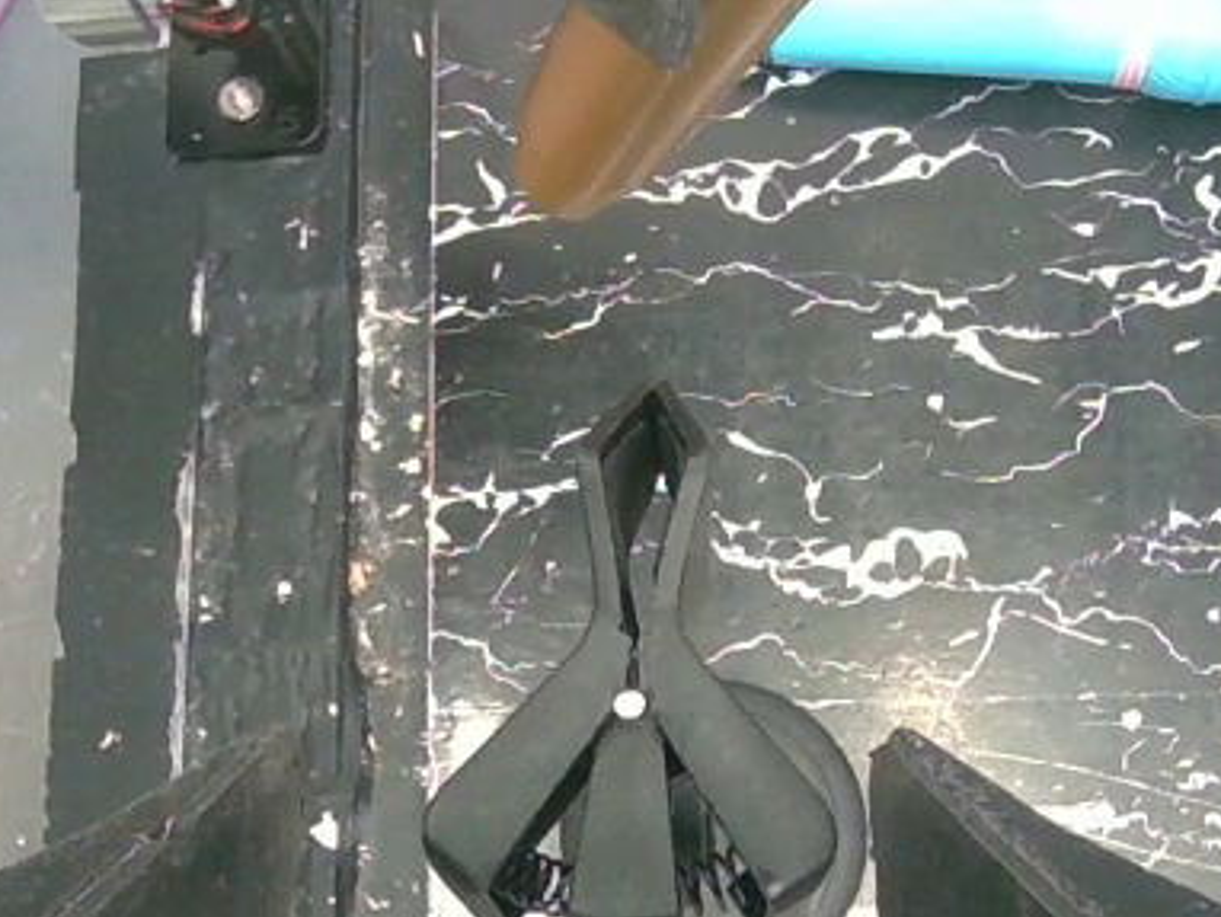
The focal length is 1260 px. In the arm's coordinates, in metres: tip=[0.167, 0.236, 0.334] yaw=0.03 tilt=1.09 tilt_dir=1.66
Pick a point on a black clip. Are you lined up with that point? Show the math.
Black clip: pixel (624, 730)
Going straight down, the gripper lands at: (590, 771)
Error right in the image ≈ 0.004 m
Error up in the image ≈ 0.005 m
Image right, in the arm's axes = (cos(yaw), sin(yaw)) = (cos(0.03), sin(0.03)) = (1.000, 0.030)
Image up, in the arm's axes = (-sin(yaw), cos(yaw)) = (-0.030, 1.000)
Move = error right · image right + error up · image up = 0.004 · (1.000, 0.030) + 0.005 · (-0.030, 1.000) = (0.004, 0.005) m
Goal = tip + move = (0.167, 0.236) + (0.004, 0.005) = (0.171, 0.241) m
Distance to move = √(0.004² + 0.005²) = 0.006 m
Lined up (within 0.02 m)? 0.006 < 0.02, so yes
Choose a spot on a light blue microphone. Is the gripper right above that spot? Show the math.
Light blue microphone: pixel (1056, 33)
Going straight down, the gripper lands at: (590, 771)
Error right in the image ≈ 0.144 m
Error up in the image ≈ 0.297 m
Image right, in the arm's axes = (cos(yaw), sin(yaw)) = (cos(0.03), sin(0.03)) = (1.000, 0.030)
Image up, in the arm's axes = (-sin(yaw), cos(yaw)) = (-0.030, 1.000)
Move = error right · image right + error up · image up = 0.144 · (1.000, 0.030) + 0.297 · (-0.030, 1.000) = (0.135, 0.301) m
Goal = tip + move = (0.167, 0.236) + (0.135, 0.301) = (0.302, 0.537) m
Distance to move = √(0.135² + 0.301²) = 0.330 m
Lined up (within 0.02 m)? 0.330 ≥ 0.02, so no
